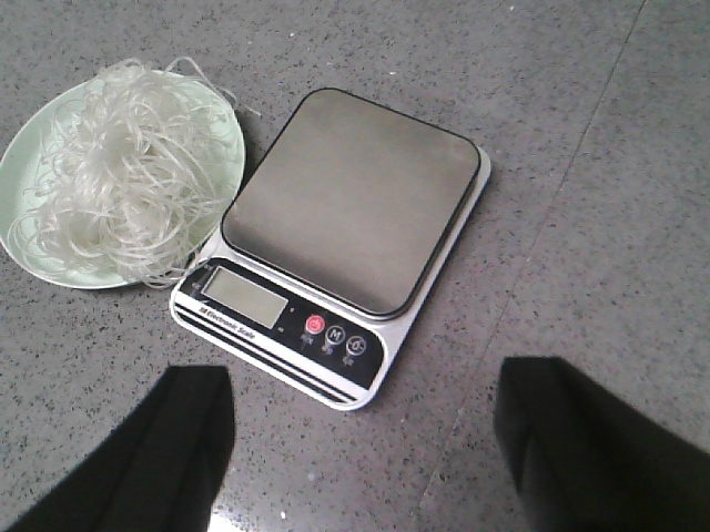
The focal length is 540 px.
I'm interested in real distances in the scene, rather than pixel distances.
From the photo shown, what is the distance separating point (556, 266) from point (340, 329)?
6.15 inches

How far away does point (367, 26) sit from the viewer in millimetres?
476

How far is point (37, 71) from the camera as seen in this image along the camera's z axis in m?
0.479

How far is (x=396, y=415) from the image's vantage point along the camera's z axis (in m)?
0.341

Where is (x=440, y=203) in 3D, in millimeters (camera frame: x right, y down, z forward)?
(59, -33, 360)

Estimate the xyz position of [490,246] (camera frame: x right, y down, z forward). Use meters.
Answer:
(0.098, -0.005, 0.385)

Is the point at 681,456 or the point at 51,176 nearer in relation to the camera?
the point at 681,456

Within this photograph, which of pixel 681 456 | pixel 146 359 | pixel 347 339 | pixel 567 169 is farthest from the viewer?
pixel 567 169

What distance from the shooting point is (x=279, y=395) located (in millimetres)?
350

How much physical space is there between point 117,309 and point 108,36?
10.34 inches

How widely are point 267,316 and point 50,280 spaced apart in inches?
5.94

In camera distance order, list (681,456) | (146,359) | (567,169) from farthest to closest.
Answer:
1. (567,169)
2. (146,359)
3. (681,456)

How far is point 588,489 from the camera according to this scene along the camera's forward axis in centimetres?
8.4

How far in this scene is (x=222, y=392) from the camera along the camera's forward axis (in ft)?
0.392

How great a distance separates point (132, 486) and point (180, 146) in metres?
0.302

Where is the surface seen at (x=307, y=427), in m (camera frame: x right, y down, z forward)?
(-0.027, 0.108, 0.340)

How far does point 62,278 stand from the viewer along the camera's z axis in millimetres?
373

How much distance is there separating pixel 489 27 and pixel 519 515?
376mm

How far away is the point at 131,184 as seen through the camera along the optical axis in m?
0.343

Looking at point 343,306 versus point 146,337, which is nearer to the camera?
point 343,306

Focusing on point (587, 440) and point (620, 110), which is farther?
point (620, 110)

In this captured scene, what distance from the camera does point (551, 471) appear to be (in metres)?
0.090

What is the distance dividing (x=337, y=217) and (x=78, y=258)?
0.562ft
